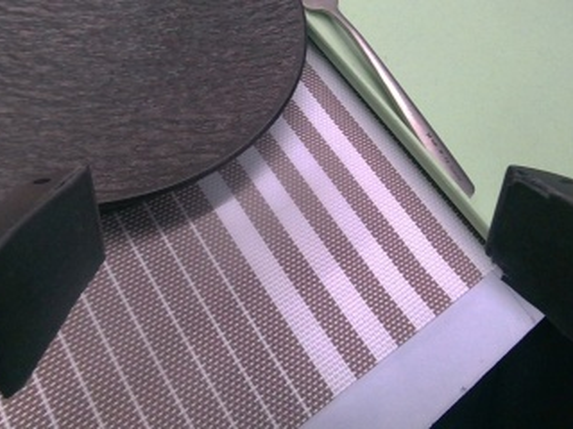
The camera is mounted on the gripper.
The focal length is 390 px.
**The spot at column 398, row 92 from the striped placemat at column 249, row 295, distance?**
13.7 cm.

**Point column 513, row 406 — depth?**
16.0 cm.

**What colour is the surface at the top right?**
It is pale green.

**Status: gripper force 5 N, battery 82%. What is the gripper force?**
5 N

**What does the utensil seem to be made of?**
Shiny metal

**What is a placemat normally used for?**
It protects the table under plates and cutlery during a meal.

